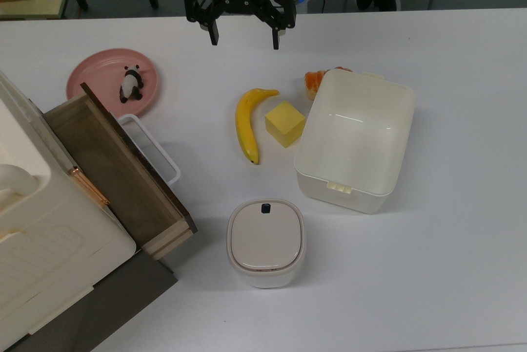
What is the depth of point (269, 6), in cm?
60.2
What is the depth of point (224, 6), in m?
0.58
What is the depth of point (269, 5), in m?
0.60
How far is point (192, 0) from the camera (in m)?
0.58
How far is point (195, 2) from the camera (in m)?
0.59
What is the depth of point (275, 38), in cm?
63.2
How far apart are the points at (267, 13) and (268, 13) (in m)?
0.003
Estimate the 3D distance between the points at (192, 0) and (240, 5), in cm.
6.3
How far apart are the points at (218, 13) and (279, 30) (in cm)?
8.6
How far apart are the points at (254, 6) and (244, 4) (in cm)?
1.4
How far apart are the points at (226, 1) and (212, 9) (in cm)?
3.2
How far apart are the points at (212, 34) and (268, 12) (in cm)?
9.5
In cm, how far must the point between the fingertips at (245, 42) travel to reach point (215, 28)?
4.7
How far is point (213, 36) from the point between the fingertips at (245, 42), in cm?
4.7
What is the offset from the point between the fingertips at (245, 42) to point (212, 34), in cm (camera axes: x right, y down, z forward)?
-4.4, -0.5, -2.2
